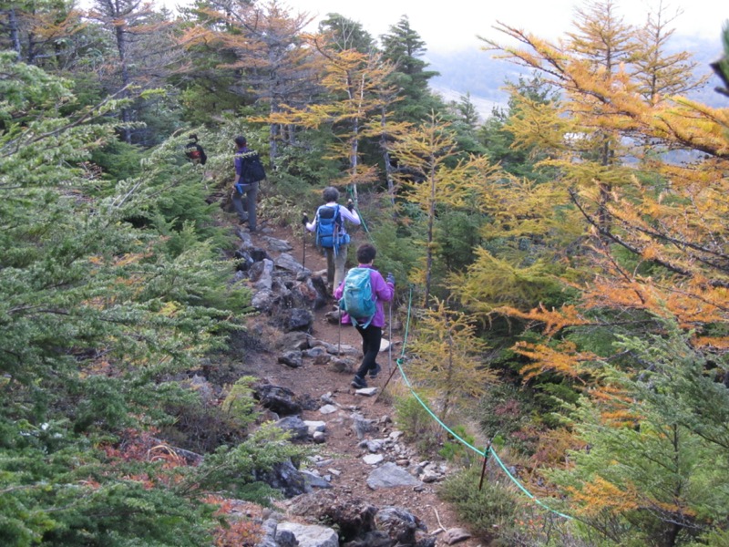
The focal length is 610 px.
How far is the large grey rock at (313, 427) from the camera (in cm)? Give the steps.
Opposite edges: (304, 423), (326, 424)
Real size ≈ 26.7 cm
Size in pixels = √((326 − 304)² + (424 − 423)²) = 22 px
Depth = focal length × real size ÷ size in pixels = 610 × 26.7 ÷ 22 = 740.3 cm
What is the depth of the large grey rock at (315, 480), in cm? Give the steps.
Opposite edges: (299, 471), (331, 487)
Real size ≈ 37.2 cm
Size in pixels = √((331 − 299)² + (487 − 471)²) = 36 px
Depth = focal length × real size ÷ size in pixels = 610 × 37.2 ÷ 36 = 630.3 cm
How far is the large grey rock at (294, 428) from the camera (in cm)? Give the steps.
Opposite edges: (283, 417), (306, 439)
Real size ≈ 36.9 cm
Size in pixels = √((306 − 283)² + (439 − 417)²) = 32 px
Depth = focal length × real size ÷ size in pixels = 610 × 36.9 ÷ 32 = 703.4 cm
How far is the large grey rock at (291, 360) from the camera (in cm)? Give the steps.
Opposite edges: (277, 359), (302, 359)
Real size ≈ 39.6 cm
Size in pixels = 302 − 277 = 25 px
Depth = focal length × real size ÷ size in pixels = 610 × 39.6 ÷ 25 = 966.2 cm
